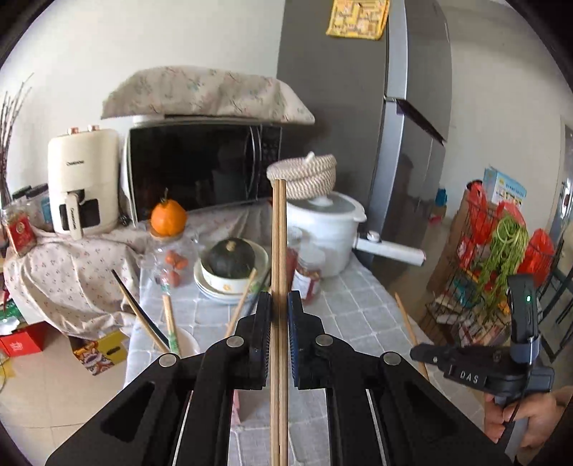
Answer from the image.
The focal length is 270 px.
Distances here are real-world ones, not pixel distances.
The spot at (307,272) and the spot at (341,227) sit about 13.7 centimetres from each other.
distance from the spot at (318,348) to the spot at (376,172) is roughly 66.0 centimetres
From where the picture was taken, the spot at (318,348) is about 6.6 centimetres away.
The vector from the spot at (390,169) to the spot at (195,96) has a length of 56.4 centimetres.
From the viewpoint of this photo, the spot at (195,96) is 41.0 centimetres away.
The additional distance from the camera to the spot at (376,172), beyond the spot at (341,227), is 12.4 centimetres.
